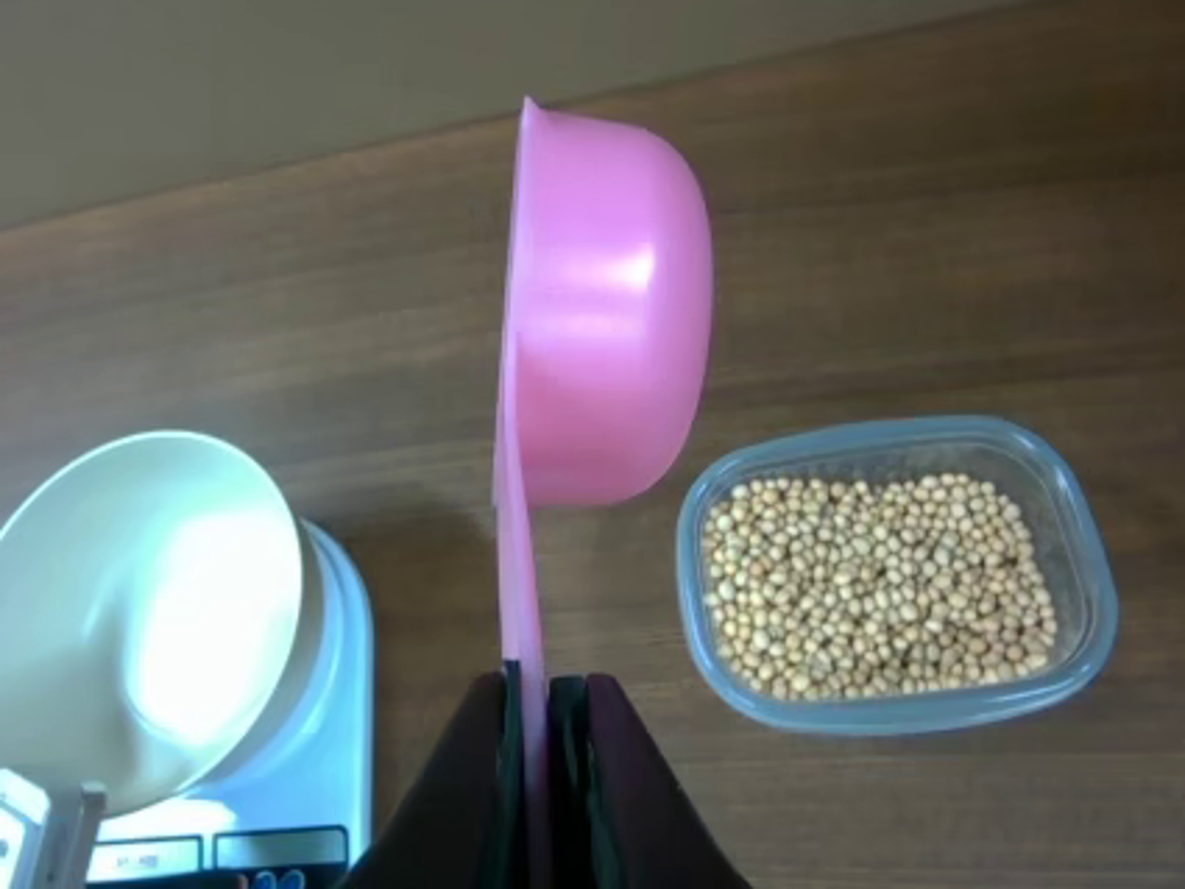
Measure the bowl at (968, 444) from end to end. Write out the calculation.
True size ≈ 15.9 cm
Opposite edges: (683, 601), (1101, 554)
Size in pixels = √((1101 − 683)² + (601 − 554)²) = 421 px
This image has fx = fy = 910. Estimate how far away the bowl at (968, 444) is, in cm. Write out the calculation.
Distance from the camera = focal length × true size ÷ size in pixels = 910 × 15.9 ÷ 421 = 34.4 cm
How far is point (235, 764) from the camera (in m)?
0.371
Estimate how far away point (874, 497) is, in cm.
39.7
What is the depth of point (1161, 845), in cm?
35.5
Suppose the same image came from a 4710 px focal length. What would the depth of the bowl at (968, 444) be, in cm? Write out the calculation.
Distance from the camera = focal length × true size ÷ size in pixels = 4710 × 15.9 ÷ 421 = 177.9 cm
